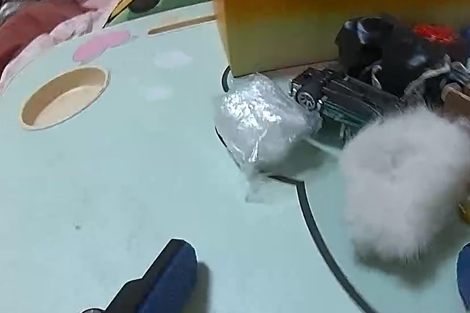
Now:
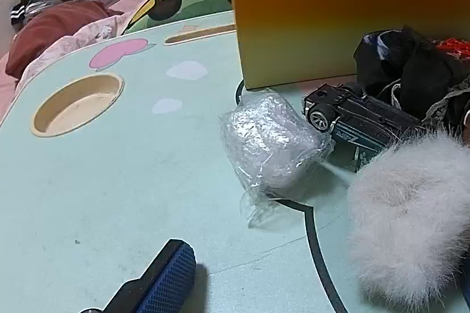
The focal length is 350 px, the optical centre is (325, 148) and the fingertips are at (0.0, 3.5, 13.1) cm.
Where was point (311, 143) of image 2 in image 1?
[301, 121]
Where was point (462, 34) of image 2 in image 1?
[435, 20]
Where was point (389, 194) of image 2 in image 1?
[377, 162]
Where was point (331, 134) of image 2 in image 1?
[318, 112]
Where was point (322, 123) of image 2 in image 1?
[309, 103]
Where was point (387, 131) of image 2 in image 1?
[370, 108]
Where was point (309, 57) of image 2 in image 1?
[292, 43]
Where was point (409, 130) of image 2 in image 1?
[391, 106]
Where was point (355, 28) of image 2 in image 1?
[336, 15]
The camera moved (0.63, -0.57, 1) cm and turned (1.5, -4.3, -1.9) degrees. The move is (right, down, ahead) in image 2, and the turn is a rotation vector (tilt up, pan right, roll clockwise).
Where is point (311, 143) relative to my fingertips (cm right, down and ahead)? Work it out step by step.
Same point in image 1: (301, 121)
Lens distortion: small
Corrected for the turn = (301, 121) rotated by (-1.5, 4.3, 1.9) degrees = (328, 130)
Parallax in x = 328 − 311 = 17 px
Pixels from centre = 328 − 325 = 3 px
Depth = (focal length × move right − pixels from centre × move ahead) / parallax = (350 × 0.63 − 3 × 1) / 17 = (220.5 − 3) / 17 = 217.5 / 17 = 12.8 cm
Right of the camera = (x − centre x) × depth / focal length = (311 − 325) × 12.8 / 350 = -0.5 cm
Down from the camera = (y − centre y) × depth / focal length = (143 − 148) × 12.8 / 350 = -0.2 cm
From the fingertips = (right, down, depth) − fingertips = (-0.5, -0.2, 12.8) − (0.0, 3.5, 13.1) = (-0.5, -3.7, -0.3) cm
Between the fingers? no
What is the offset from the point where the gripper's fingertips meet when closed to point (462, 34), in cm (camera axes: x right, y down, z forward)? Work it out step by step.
Same point in image 1: (435, 20)
Lens distortion: too large to triangulate
Depth ≈ 21.0 cm
Right of the camera ≈ 9.1 cm
Down from the camera ≈ -7.5 cm
From the fingertips = (right, down, depth) − fingertips = (9.1, -7.5, 21.0) − (0.0, 3.5, 13.1) = (9.1, -11.0, 7.9) cm
Between the fingers? no
